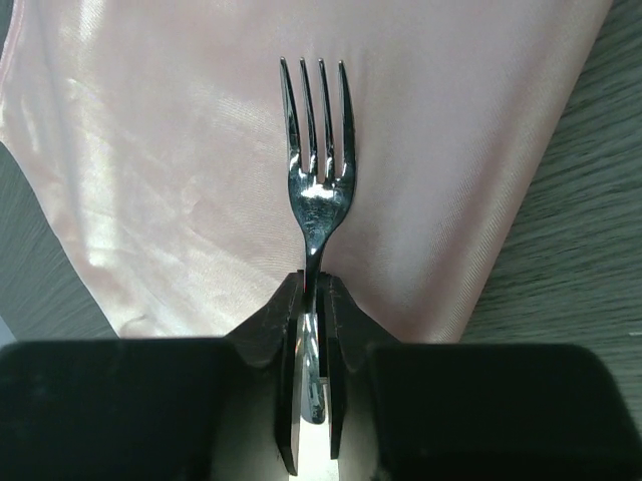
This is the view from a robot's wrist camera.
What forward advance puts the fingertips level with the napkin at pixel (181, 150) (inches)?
2.2
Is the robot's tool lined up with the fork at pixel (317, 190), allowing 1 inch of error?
No.
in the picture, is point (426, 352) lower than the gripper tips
Yes.
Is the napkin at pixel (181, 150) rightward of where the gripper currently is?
No.
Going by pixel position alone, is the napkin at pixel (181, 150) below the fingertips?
No.
